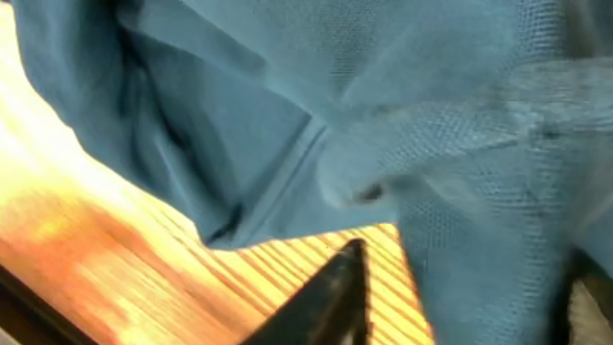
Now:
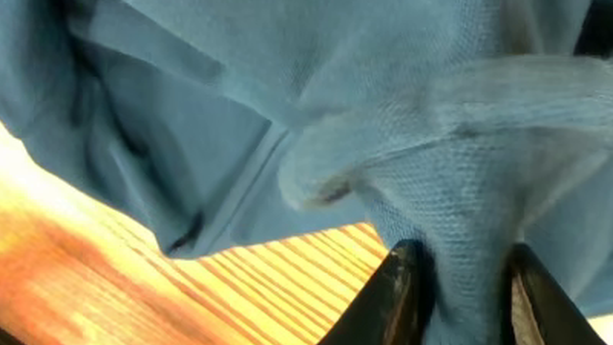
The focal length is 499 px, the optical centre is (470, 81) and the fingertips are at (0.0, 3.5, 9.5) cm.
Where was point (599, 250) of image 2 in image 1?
out of view
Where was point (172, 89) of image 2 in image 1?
[214, 81]
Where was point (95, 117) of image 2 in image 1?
[141, 108]
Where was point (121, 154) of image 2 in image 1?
[166, 145]
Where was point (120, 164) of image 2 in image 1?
[164, 155]
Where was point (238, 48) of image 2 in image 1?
[279, 41]
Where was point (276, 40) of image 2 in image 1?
[318, 34]
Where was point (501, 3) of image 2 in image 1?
[562, 7]
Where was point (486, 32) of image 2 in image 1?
[545, 39]
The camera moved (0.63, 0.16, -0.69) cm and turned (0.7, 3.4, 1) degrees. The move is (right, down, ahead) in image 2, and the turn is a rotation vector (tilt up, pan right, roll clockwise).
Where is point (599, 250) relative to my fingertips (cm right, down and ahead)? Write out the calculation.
In image 1: out of view, so can't triangulate
Depth by eye ≈ 20.3 cm
Right of the camera = (x - centre x) × depth / focal length = (599 - 470) × 20.3 / 499 = 5.2 cm
Down from the camera = (y - centre y) × depth / focal length = (250 - 81) × 20.3 / 499 = 6.9 cm
Offset = (right, down, depth) - fingertips = (5.2, 6.9, 20.3) - (0.0, 3.5, 9.5) = (5.2, 3.4, 10.8) cm
Between the fingers? no
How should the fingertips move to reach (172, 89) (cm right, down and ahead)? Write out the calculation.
In image 1: (214, 81)
Lens distortion: small
Without the rotation = (214, 81) rotated by (-0.7, -3.4, -1) degrees = (175, 92)
Parallax in x = 175 - 172 = 3 px, too small to triangulate
Depth by eye ≈ 24.2 cm
Right of the camera = (x - centre x) × depth / focal length = (172 - 470) × 24.2 / 499 = -14.5 cm
Down from the camera = (y - centre y) × depth / focal length = (89 - 81) × 24.2 / 499 = 0.4 cm
Offset = (right, down, depth) - fingertips = (-14.5, 0.4, 24.2) - (0.0, 3.5, 9.5) = (-14.5, -3.1, 14.7) cm
Between the fingers? no
